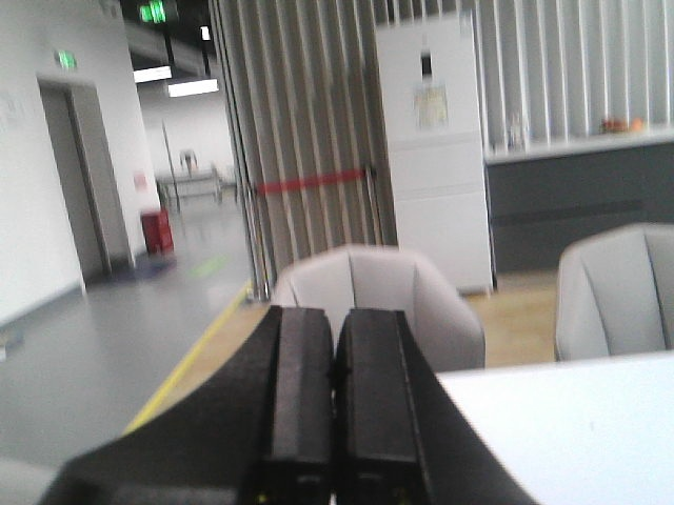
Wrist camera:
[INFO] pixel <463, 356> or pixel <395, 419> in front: Pixel <395, 419>
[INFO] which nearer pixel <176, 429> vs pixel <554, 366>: Pixel <176, 429>
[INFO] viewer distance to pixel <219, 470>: 6.5 cm
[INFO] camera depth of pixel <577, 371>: 86.0 cm
